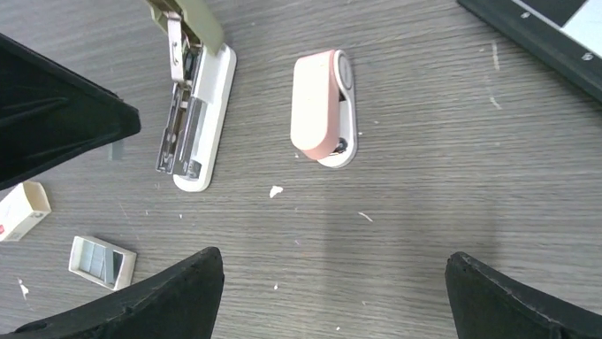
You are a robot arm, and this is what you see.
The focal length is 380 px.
the stapler near 323,99 horizontal offset from tool tip (millimeters): left 6
the white card-like box near 21,210 distance (gripper tips) (millimeters): 329
